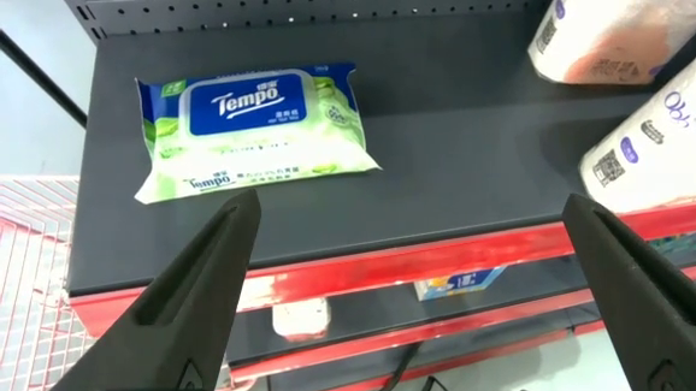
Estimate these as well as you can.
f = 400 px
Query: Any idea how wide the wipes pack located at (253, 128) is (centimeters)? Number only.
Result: 10
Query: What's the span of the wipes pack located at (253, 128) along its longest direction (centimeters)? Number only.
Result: 18
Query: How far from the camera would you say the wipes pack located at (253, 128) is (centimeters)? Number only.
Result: 31
